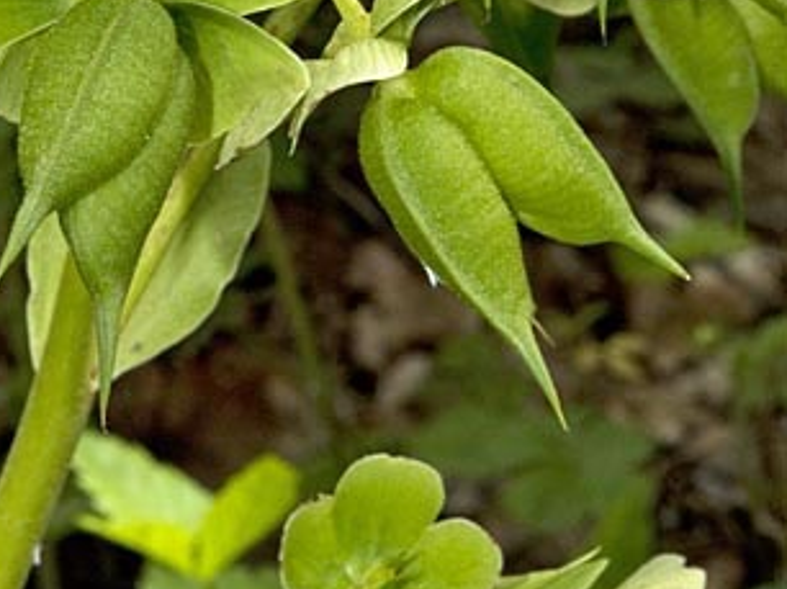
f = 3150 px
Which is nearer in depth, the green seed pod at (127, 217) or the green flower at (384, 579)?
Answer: the green seed pod
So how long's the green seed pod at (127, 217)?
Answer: 3 cm
